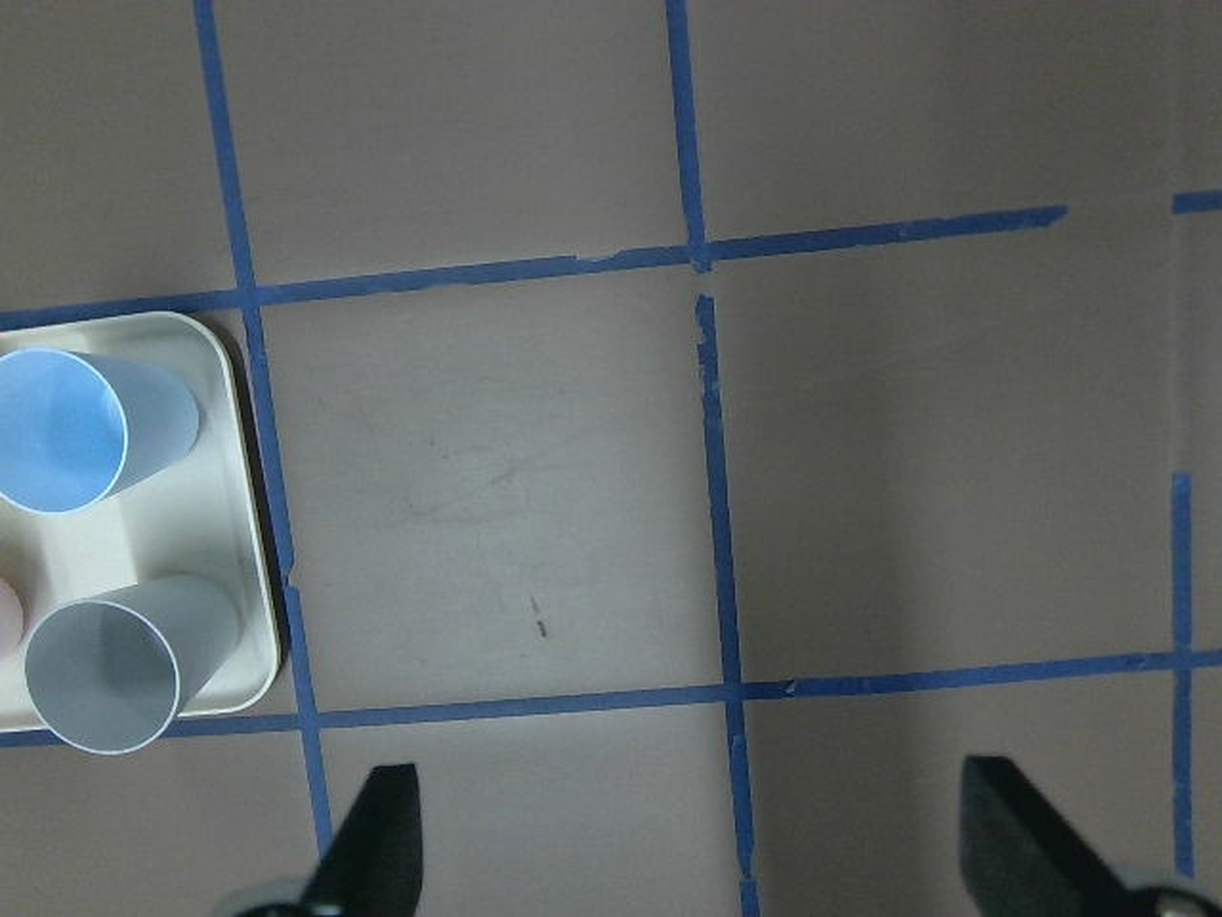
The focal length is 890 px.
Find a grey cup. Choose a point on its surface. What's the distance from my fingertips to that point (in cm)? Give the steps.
Where the fingertips would meet: pixel (685, 779), depth ≈ 16.0 cm
Grey cup: pixel (113, 667), depth ≈ 47.1 cm
Forward = object depth - fingertip depth = 47.1 - 16.0 = 31.1 cm
Right of the fingertips ≈ -28.0 cm
Down from the fingertips ≈ 5.2 cm
Distance = sqrt(forward^2 + right^2 + down^2) = sqrt(31.1^2 + (-28.0)^2 + 5.2^2) = 42.2 cm
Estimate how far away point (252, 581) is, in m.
0.492
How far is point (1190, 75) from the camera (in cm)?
43.2
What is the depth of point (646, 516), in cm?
47.9
